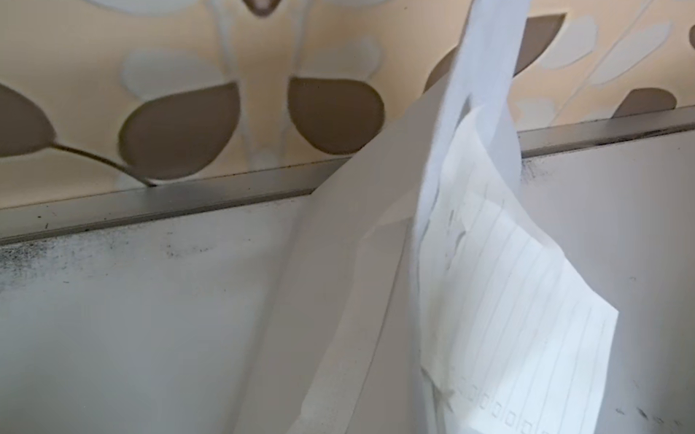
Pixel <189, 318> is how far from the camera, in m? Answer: Approx. 0.330 m
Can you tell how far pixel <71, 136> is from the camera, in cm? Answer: Approx. 31.8 cm
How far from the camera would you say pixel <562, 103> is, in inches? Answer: Approx. 16.8 in
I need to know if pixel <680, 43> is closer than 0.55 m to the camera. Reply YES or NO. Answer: YES
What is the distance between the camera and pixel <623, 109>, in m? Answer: Approx. 0.467 m
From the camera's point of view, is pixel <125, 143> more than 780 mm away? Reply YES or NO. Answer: NO
